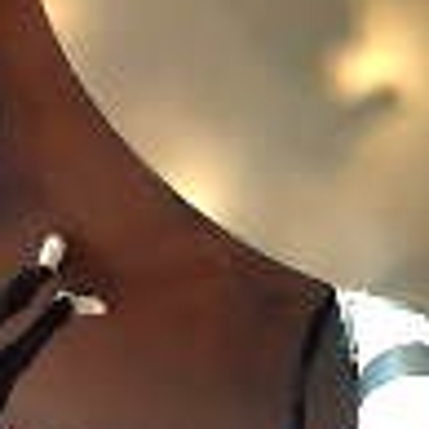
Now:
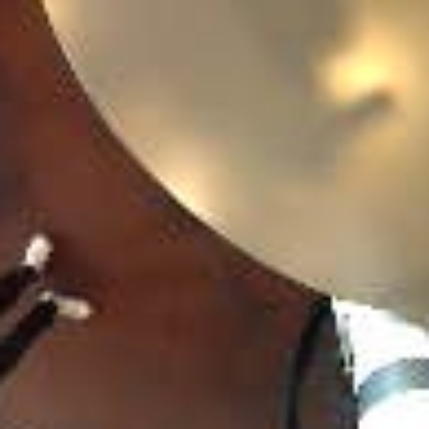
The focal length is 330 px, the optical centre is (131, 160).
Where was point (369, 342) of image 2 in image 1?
[371, 329]
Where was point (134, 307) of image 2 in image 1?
[147, 304]
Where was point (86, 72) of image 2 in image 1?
[87, 73]
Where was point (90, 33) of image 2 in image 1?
[90, 34]
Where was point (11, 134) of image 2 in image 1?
[22, 137]
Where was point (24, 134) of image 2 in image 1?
[35, 136]
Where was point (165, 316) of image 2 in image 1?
[179, 312]
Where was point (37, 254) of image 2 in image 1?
[51, 253]
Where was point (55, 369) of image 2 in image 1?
[71, 367]
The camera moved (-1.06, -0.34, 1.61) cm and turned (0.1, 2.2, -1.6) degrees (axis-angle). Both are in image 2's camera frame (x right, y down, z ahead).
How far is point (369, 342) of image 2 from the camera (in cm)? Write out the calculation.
In image 1: (371, 329)
Lens distortion: too large to triangulate
Depth by eye ≈ 26.9 cm
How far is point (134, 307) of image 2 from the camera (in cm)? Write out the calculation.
In image 1: (147, 304)
Lens distortion: too large to triangulate
Depth by eye ≈ 142.2 cm
